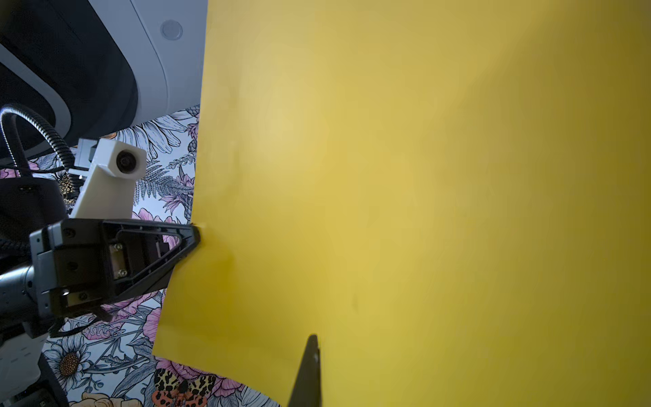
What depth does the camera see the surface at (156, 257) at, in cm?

21.2 cm

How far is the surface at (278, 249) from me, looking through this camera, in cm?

19.1 cm

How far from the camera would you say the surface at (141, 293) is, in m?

0.198 m

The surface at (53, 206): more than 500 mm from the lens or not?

No

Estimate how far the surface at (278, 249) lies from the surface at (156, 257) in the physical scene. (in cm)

12.0 cm

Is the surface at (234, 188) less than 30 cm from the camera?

Yes

